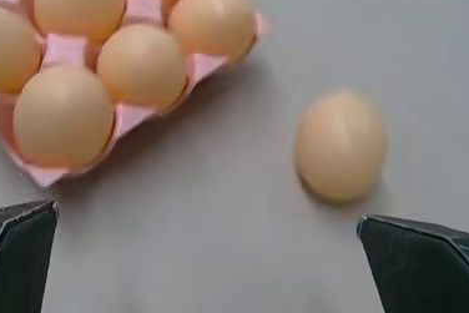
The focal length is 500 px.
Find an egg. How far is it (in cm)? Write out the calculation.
Location: (341, 137)
Endpoints: (328, 199), (354, 93)
Size in the image = sqrt((354 - 328)^2 + (199 - 93)^2) = 109 px
Real size: about 4.8 cm
Distance = focal length * real size / size in the image = 500 * 4.8 / 109 = 22.0 cm
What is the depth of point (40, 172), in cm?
19.2
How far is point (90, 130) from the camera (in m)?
0.191
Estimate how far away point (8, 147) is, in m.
0.196
